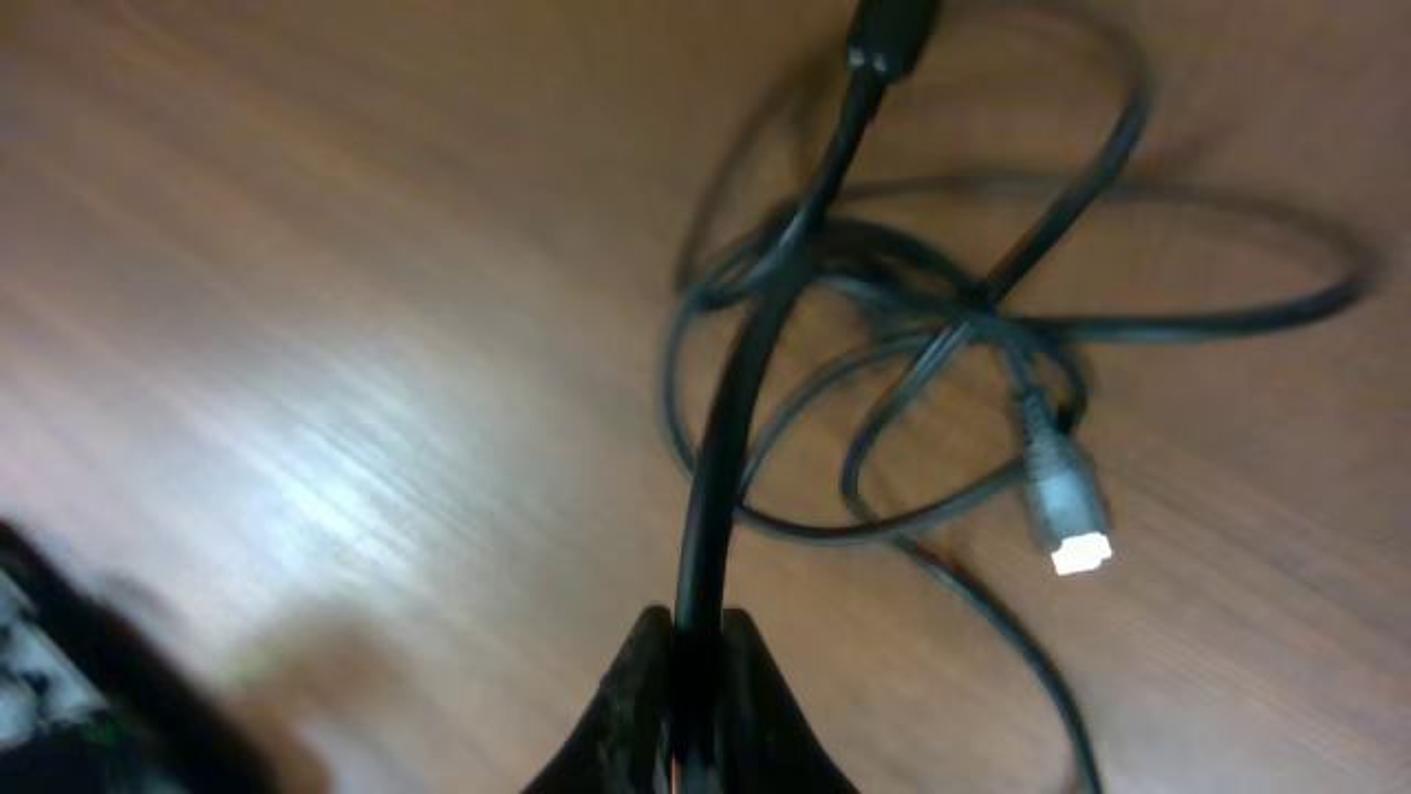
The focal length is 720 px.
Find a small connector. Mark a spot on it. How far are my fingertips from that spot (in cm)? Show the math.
Where the fingertips would meet: pixel (698, 656), depth ≈ 9.5 cm
Small connector: pixel (1065, 510), depth ≈ 22.9 cm
Forward = object depth − fingertip depth = 22.9 − 9.5 = 13.4 cm
Right of the fingertips ≈ 11.8 cm
Down from the fingertips ≈ 0.3 cm
Distance = √(forward² + right² + down²) = √(13.4² + 11.8² + 0.3²) = 17.9 cm
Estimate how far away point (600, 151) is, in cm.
29.2
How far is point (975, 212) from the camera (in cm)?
24.0
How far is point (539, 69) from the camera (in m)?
0.302
